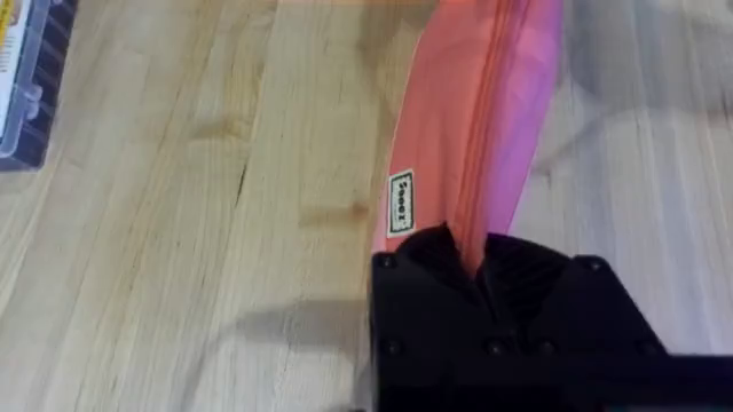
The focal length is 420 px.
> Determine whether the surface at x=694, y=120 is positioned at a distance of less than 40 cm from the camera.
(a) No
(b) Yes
b
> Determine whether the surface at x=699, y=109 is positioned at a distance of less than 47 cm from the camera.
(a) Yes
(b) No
a
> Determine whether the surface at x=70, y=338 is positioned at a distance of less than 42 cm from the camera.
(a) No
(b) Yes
b
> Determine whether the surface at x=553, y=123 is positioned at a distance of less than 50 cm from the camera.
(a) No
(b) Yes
b
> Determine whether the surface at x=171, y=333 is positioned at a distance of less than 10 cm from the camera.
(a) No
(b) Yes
a
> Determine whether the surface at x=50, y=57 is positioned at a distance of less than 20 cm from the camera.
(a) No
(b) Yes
a
